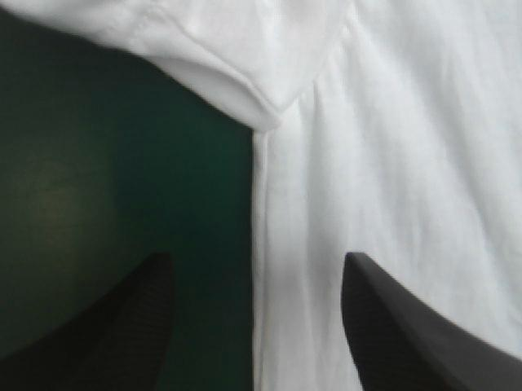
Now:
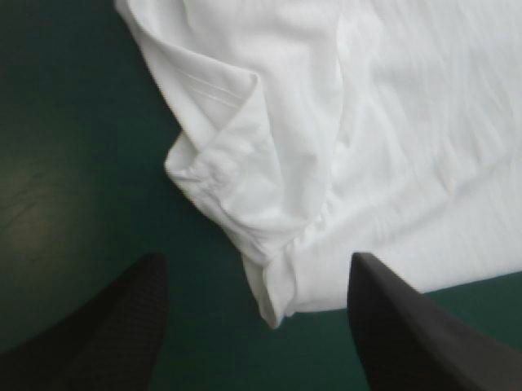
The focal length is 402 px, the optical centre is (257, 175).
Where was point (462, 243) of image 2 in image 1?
out of view
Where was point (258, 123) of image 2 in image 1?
out of view
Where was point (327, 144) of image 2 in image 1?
out of view
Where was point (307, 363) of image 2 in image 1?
out of view
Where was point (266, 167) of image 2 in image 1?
out of view
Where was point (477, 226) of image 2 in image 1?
out of view
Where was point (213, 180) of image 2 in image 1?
out of view
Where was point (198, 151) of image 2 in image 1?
out of view
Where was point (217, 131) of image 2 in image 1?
out of view
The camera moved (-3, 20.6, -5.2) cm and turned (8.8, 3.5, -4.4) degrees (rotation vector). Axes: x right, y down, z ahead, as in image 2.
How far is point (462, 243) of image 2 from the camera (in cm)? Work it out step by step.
In image 1: out of view, so can't triangulate
Depth ≈ 22.4 cm
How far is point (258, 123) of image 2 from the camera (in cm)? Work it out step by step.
In image 1: out of view, so can't triangulate
Depth ≈ 17.6 cm
